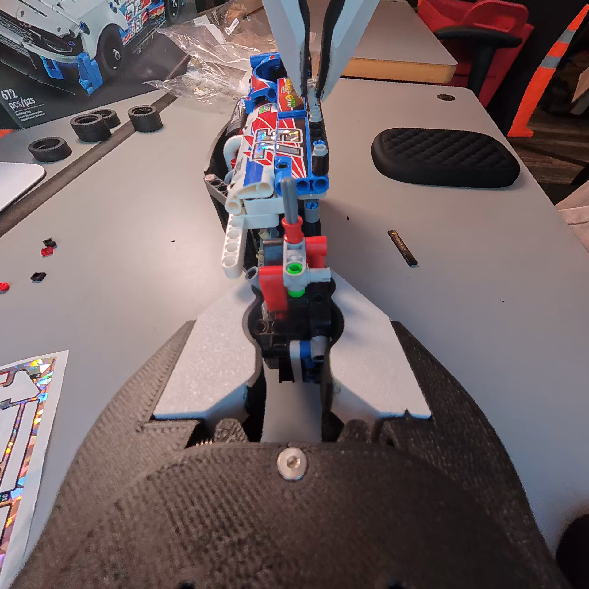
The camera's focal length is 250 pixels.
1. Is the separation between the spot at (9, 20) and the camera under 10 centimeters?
No.
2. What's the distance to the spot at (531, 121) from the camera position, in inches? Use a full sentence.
The spot at (531, 121) appears at a camera distance of 90.1 inches.
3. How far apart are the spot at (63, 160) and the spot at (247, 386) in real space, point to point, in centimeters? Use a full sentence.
The spot at (63, 160) and the spot at (247, 386) are 44.8 centimeters apart.
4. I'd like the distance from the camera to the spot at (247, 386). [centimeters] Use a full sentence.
From the viewpoint of this photo, the spot at (247, 386) is 7.0 centimeters away.
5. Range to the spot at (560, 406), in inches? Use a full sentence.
The camera is separated from the spot at (560, 406) by 6.5 inches.
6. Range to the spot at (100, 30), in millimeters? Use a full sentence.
The spot at (100, 30) lies at roughly 394 millimeters from the camera.
